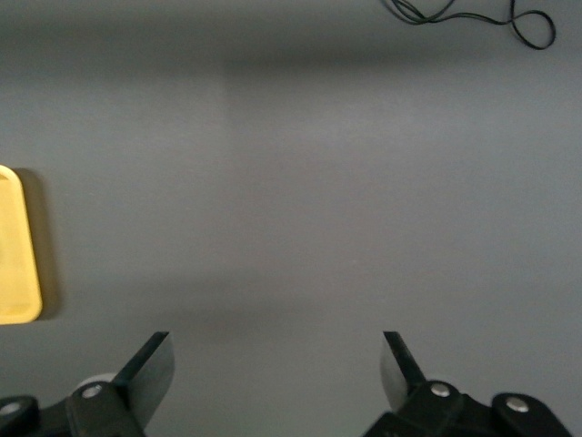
Operator: Would you say the surface at (x=499, y=320) sits under 1000 mm away from the camera? True or false?
Robot: true
Operator: I'd like the distance from the camera to the surface at (x=33, y=167).
Robot: about 581 mm
Operator: From the camera, how far is the surface at (x=35, y=111)?
Robot: about 569 mm
Operator: Checking: how far is the surface at (x=51, y=171) from my camera right now?
Robot: about 582 mm
Operator: What's the distance from my viewpoint to the surface at (x=141, y=145)?
Robot: about 575 mm
